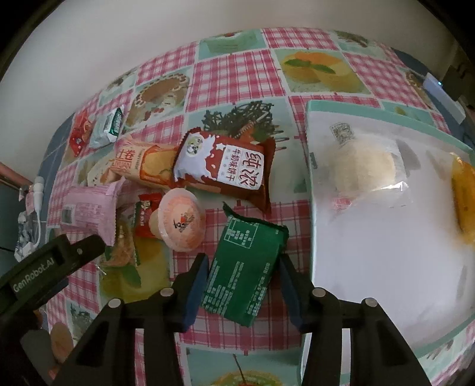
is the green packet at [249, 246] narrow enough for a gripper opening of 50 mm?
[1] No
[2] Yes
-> 2
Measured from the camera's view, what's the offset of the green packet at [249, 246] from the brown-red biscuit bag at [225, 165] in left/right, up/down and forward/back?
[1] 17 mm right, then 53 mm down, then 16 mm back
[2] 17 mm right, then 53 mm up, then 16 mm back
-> 1
